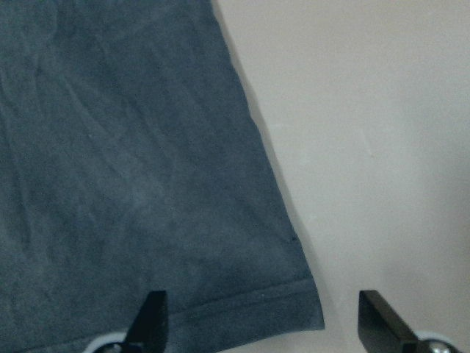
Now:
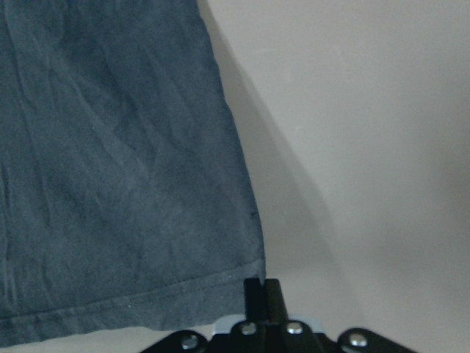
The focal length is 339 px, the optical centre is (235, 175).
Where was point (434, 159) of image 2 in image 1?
out of view
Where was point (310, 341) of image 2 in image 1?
on the gripper
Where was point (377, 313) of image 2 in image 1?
out of view
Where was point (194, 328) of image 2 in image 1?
out of view
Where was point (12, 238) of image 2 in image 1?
out of view
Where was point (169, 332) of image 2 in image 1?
out of view
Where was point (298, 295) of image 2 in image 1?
out of view
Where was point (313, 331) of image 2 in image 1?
on the gripper
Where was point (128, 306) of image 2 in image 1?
out of view
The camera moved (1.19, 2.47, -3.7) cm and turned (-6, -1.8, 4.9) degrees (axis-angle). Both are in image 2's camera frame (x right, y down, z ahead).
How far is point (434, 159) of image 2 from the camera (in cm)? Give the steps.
In image 1: out of view, so can't triangulate
Depth by eye ≈ 20.1 cm
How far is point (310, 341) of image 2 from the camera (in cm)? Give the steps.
In image 1: it moves with the camera, so can't triangulate
Depth by eye ≈ 9.9 cm
